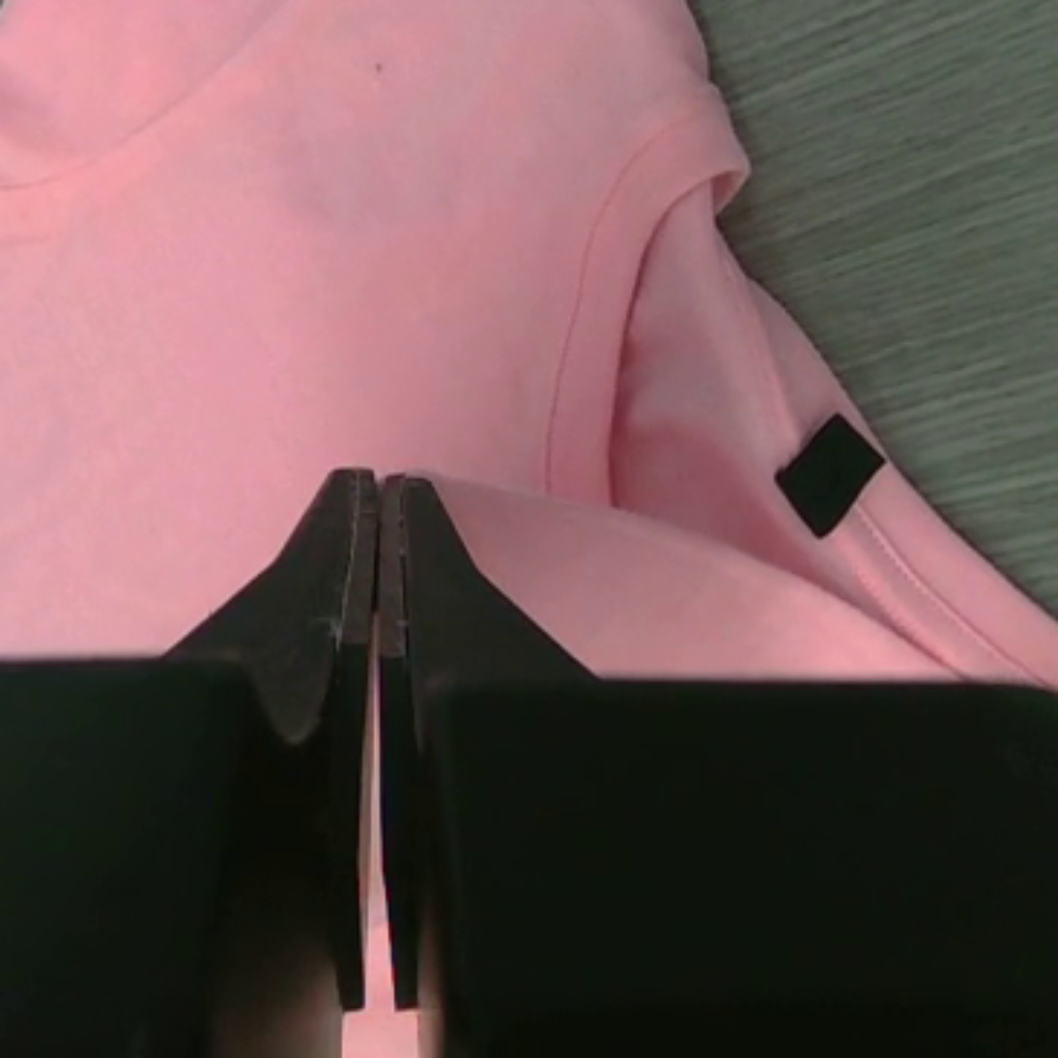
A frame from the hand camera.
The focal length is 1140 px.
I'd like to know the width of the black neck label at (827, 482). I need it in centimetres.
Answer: I'd estimate 2.0 cm.
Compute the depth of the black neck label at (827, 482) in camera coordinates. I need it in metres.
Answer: 0.229 m from the camera.
